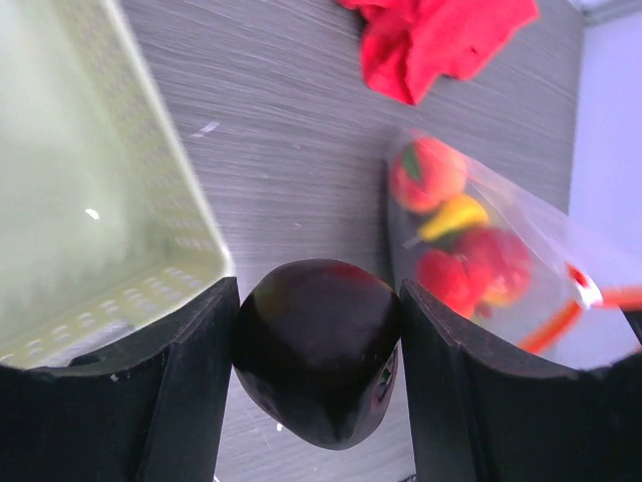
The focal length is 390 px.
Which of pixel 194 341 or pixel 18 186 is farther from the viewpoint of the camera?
pixel 18 186

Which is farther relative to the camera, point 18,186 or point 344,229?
point 344,229

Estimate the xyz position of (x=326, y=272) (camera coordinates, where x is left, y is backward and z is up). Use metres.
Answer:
(-0.002, -0.134, -0.010)

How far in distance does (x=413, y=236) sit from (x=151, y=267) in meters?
0.230

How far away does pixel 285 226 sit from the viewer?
1.163 feet

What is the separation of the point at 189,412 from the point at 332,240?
0.990ft

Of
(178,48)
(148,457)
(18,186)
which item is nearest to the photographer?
(148,457)

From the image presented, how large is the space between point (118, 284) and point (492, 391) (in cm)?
26.9

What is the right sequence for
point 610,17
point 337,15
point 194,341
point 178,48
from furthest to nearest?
1. point 610,17
2. point 337,15
3. point 178,48
4. point 194,341

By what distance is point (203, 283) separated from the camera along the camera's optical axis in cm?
23.3

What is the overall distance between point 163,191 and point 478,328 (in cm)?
21.4

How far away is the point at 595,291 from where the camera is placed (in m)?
0.211

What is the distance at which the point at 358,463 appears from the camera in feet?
1.423

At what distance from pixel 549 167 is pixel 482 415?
70.0cm

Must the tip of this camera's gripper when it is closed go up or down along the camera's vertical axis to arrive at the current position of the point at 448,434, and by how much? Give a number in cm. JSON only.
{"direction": "down", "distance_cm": 2.5}

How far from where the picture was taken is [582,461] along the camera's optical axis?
4.8 centimetres

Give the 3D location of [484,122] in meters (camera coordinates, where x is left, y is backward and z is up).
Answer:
(-0.219, -0.529, 0.163)

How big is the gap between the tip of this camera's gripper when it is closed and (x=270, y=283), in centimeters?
2.1

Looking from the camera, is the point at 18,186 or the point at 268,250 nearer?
the point at 18,186

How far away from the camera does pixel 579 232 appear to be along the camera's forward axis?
28.93 inches

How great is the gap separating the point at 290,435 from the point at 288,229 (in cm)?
19.7

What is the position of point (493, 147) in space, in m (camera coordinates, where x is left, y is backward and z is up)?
(-0.239, -0.547, 0.133)

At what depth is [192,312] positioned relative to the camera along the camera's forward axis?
4.17 inches

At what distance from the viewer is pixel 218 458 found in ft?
1.088

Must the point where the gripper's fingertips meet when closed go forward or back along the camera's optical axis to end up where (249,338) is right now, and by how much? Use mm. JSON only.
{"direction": "back", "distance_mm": 25}

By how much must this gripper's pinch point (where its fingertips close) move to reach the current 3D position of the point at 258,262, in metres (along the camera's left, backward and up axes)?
(0.052, -0.191, 0.000)

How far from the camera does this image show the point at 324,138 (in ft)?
1.225
